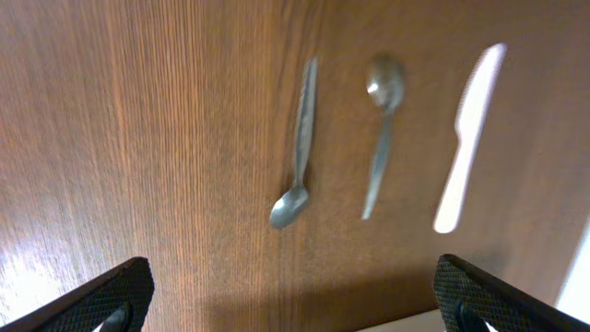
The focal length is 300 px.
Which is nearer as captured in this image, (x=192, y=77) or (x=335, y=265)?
(x=192, y=77)

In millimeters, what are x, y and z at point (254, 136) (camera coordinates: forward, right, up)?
(214, -29, 21)

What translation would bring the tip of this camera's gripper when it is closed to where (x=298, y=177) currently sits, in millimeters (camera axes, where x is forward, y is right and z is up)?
(124, 3, 26)

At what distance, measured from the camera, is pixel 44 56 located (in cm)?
16.4

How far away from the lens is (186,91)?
7.55 inches

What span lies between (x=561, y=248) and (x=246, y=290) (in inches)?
15.89

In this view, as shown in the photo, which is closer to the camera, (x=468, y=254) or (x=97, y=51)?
(x=97, y=51)

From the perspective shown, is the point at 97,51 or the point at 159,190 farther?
the point at 159,190

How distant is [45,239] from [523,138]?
0.412 metres

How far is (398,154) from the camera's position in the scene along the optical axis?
0.256m

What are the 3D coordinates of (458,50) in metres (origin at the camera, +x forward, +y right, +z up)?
(0.242, 0.133, 0.095)

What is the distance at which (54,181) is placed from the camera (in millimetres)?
185

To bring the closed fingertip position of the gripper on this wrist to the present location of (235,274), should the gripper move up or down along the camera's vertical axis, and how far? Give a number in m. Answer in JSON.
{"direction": "down", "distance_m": 0.055}

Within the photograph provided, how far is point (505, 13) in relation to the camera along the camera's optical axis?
0.246m

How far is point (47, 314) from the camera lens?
0.061 metres

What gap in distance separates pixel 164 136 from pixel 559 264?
19.56 inches

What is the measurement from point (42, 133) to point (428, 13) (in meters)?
0.273

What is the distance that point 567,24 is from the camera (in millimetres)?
270

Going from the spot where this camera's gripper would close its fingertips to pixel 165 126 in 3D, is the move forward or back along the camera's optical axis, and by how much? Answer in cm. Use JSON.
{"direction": "forward", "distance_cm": 9.9}

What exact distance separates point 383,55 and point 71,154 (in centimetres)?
22.2

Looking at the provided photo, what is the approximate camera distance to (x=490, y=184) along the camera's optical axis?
11.92 inches

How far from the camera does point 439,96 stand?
0.822 ft

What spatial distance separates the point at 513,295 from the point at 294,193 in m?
0.163

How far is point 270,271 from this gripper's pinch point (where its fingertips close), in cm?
17.0

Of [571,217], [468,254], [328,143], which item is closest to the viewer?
[328,143]

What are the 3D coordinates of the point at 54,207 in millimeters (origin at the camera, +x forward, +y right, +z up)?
(189, -154, -27)

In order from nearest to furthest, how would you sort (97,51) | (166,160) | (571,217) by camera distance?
(97,51) < (166,160) < (571,217)
